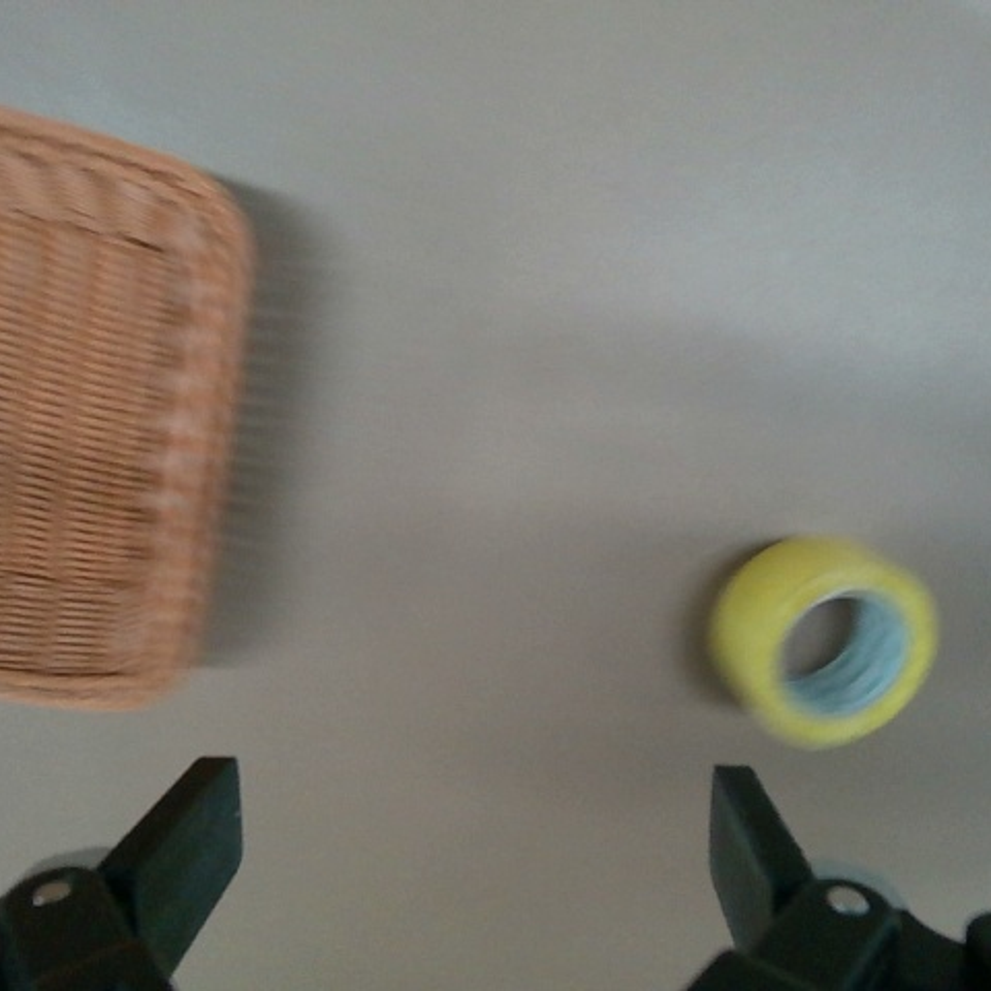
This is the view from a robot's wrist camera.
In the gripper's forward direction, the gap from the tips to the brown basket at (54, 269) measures 21.4 cm.
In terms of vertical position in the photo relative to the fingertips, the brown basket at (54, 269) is further up.
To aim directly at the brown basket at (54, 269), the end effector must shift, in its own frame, up.
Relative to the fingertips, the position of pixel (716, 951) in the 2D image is lower.
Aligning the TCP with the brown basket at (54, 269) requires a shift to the left.
